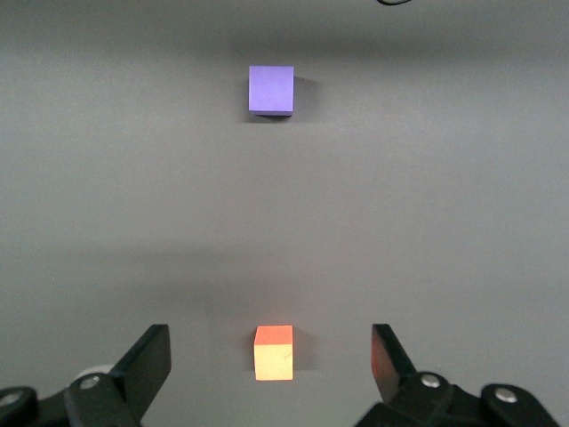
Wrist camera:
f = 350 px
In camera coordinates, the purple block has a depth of 47.2 cm.
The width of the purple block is 6.0 cm.
